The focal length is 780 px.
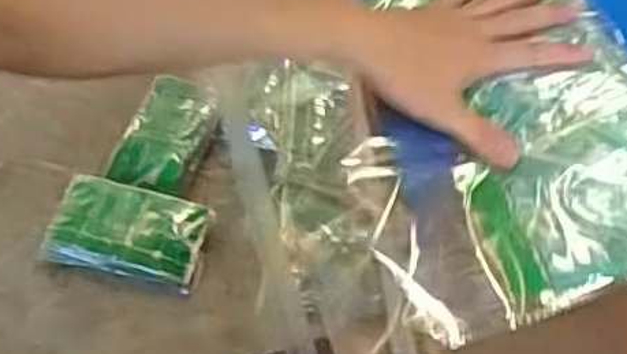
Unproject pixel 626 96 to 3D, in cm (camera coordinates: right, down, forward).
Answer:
(22.1, -5.7, 55.0)

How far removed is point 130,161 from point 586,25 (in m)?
1.049

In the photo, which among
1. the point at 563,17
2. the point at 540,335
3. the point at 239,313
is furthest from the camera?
the point at 239,313

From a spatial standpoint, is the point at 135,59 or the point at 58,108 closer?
the point at 135,59

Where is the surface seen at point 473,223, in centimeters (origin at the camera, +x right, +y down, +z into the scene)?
(10.6, 3.1, 52.0)

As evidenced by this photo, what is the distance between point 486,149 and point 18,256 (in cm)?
108.6

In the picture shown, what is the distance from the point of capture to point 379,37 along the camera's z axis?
0.532 metres

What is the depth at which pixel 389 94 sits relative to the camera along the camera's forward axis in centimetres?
54.3

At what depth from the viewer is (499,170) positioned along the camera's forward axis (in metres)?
0.537

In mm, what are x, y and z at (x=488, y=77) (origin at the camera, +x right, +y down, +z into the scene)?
(126, -72, 564)

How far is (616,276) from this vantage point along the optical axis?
486mm

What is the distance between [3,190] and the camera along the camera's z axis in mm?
1480

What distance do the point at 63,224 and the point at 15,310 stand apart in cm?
17.5

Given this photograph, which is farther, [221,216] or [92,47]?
[221,216]

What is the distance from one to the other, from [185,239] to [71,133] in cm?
46.8

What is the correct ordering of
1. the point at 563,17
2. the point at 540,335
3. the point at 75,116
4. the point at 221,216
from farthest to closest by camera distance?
1. the point at 75,116
2. the point at 221,216
3. the point at 563,17
4. the point at 540,335

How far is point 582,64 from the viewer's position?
566 millimetres

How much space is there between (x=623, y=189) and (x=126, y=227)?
0.994 metres

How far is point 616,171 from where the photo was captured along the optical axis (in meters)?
0.514

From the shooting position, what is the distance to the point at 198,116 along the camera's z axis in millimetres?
1495

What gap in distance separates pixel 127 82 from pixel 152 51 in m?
1.125

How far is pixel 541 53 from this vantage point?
1.867ft

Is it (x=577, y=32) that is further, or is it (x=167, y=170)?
(x=167, y=170)
